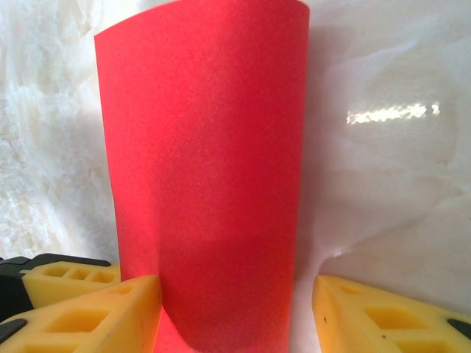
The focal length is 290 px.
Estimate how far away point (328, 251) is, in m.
0.090
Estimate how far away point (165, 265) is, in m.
0.087
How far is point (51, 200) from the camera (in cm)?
22.9
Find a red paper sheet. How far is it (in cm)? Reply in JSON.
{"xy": [202, 76], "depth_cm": 6.6}
